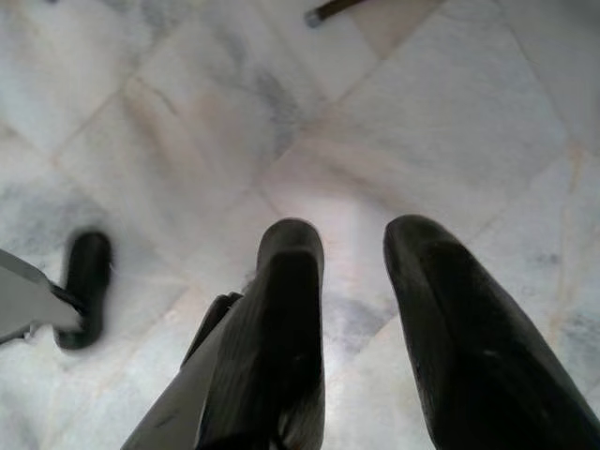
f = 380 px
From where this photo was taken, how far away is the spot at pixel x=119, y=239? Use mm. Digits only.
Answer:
641
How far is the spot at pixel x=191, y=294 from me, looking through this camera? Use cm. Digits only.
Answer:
64.2
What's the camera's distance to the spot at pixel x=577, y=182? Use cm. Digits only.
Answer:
64.3
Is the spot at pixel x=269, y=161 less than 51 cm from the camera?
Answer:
no
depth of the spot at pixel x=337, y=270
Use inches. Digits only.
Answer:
25.3
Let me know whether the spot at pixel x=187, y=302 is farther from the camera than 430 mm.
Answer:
yes
